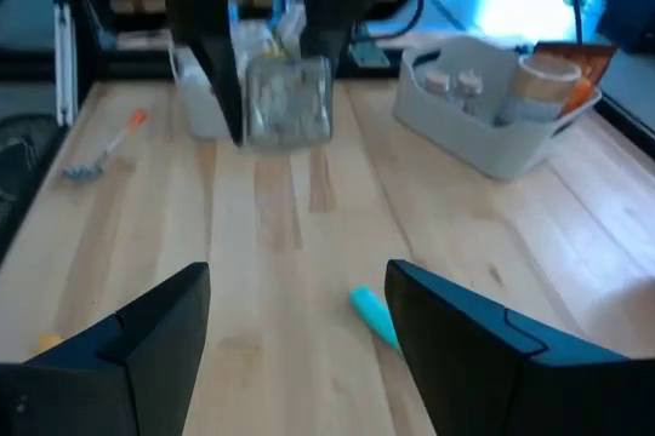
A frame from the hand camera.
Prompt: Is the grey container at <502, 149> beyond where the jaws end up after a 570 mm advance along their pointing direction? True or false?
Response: false

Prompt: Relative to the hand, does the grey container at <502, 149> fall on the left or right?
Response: right

